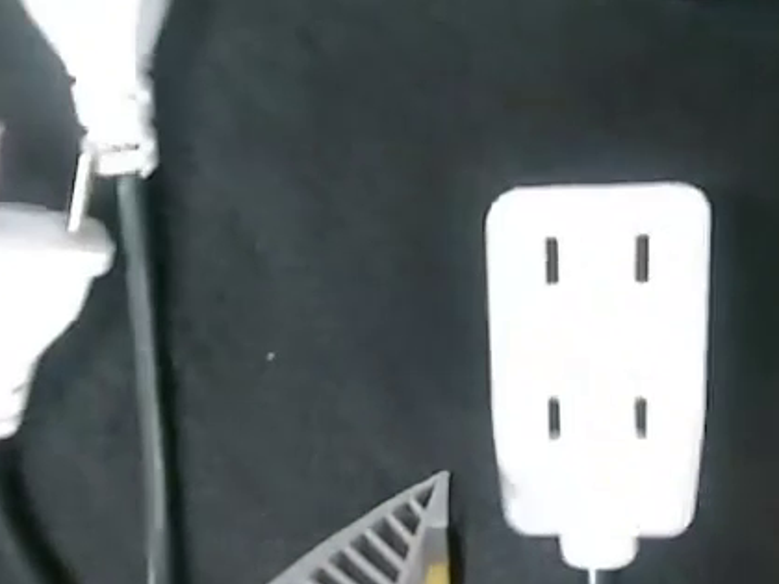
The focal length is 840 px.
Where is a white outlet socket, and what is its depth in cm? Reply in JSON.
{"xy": [596, 362], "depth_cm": 11.6}
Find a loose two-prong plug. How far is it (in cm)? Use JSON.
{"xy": [2, 297], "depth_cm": 13.1}
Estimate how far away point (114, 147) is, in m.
0.130
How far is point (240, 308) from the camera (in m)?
0.140
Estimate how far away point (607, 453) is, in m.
0.118
